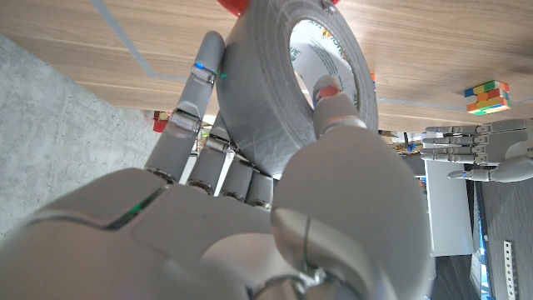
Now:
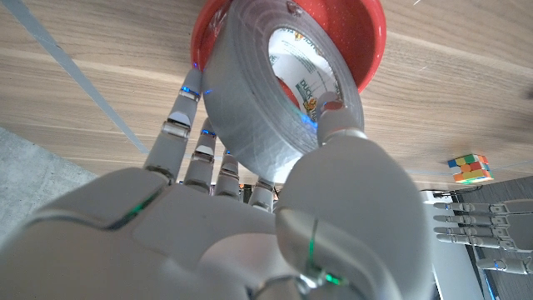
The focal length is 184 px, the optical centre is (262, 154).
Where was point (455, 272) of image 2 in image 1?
[451, 213]
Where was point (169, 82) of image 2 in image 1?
out of view
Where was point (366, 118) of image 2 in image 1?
[377, 27]
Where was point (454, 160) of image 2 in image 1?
[472, 89]
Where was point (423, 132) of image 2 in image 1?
[441, 47]
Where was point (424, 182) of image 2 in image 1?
[435, 120]
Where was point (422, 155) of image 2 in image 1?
[437, 82]
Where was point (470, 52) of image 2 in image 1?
out of view
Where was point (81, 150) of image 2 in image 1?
[91, 72]
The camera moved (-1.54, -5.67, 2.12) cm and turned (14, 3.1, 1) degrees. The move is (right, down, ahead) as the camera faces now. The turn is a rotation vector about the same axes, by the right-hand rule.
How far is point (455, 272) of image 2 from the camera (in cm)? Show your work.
In image 1: (451, 213)
Lens distortion: small, but non-square pixels can throw off triangulation
Depth ≈ 156.3 cm
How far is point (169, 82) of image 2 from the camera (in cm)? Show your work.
In image 1: out of view, so can't triangulate
Depth ≈ 25.3 cm
